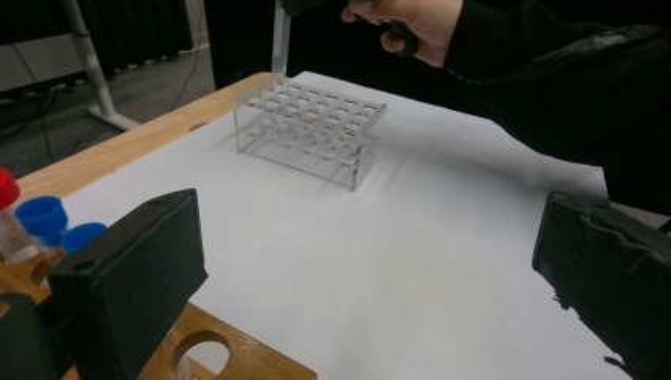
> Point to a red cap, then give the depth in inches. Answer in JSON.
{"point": [5, 189], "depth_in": 5.8}
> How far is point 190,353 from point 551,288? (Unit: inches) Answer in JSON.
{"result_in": 11.4}
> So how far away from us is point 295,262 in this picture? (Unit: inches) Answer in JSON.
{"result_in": 11.5}
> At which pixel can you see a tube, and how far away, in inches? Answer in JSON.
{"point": [279, 40], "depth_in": 14.0}
